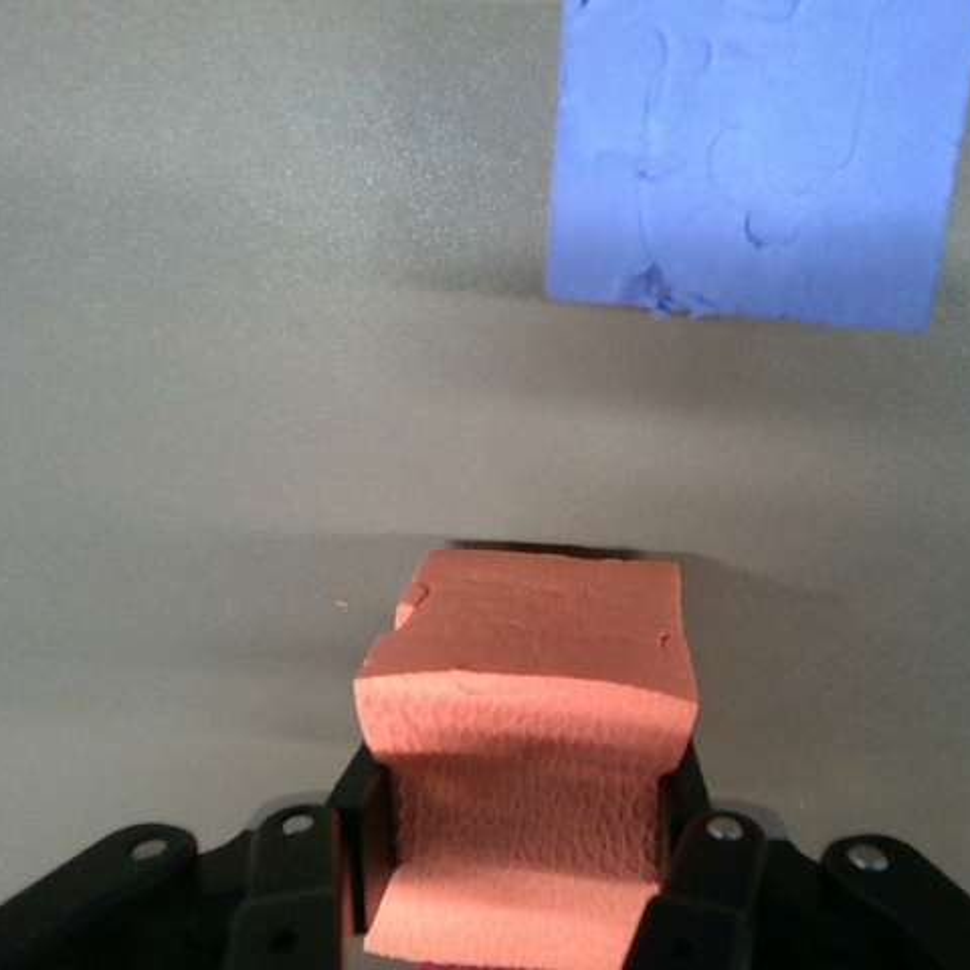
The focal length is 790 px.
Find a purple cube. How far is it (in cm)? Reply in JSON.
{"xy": [766, 154], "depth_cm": 11.8}
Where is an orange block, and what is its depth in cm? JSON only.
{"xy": [534, 657], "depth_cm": 14.0}
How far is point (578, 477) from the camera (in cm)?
19.4
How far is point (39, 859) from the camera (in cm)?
23.4
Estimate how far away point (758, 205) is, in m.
0.120
